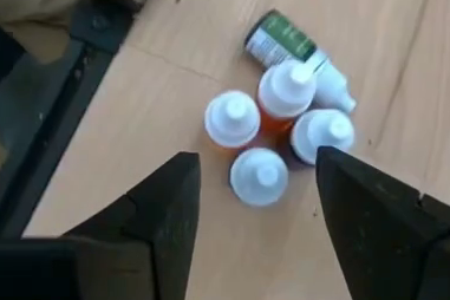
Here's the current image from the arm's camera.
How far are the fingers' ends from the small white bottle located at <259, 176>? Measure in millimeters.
From the end effector fingertips to the small white bottle located at <259, 176> it is 6 mm.
